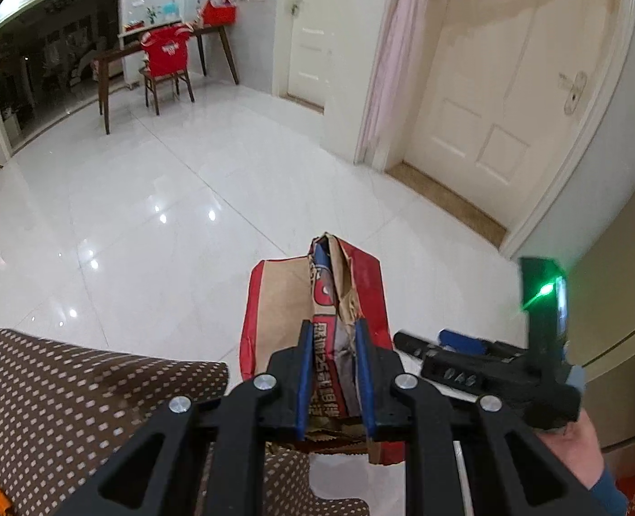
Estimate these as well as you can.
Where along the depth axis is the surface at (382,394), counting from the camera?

2.9 inches

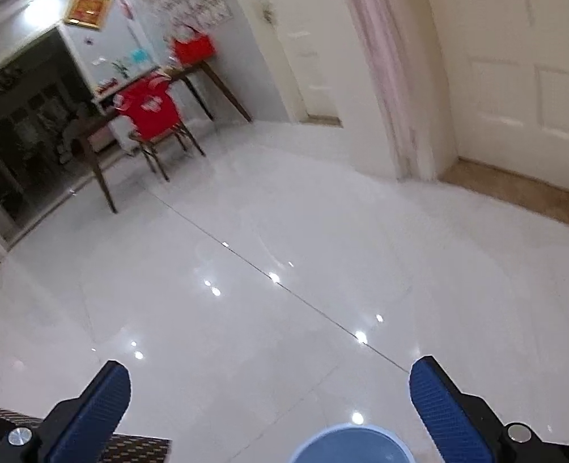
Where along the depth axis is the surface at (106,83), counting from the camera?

141.0 inches

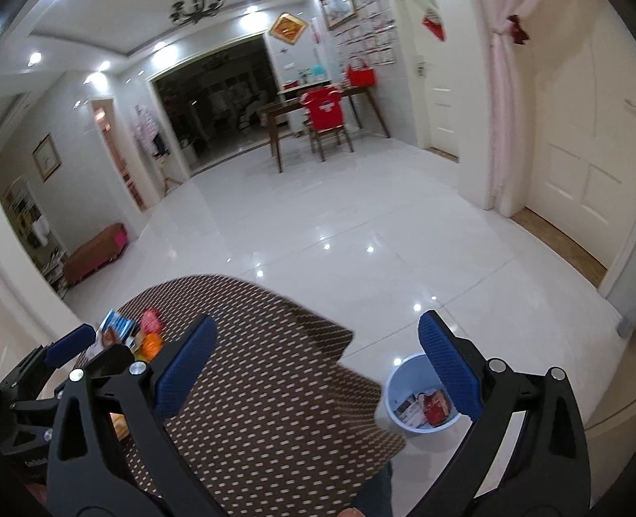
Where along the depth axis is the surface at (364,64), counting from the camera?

93.9 inches

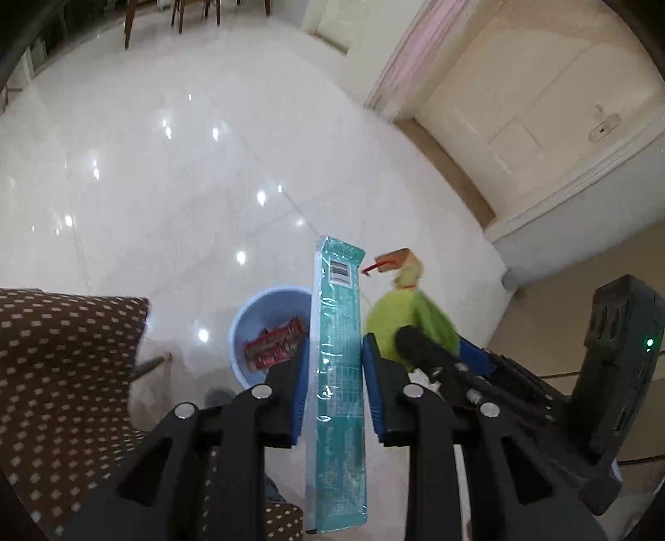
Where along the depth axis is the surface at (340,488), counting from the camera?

3.1 inches

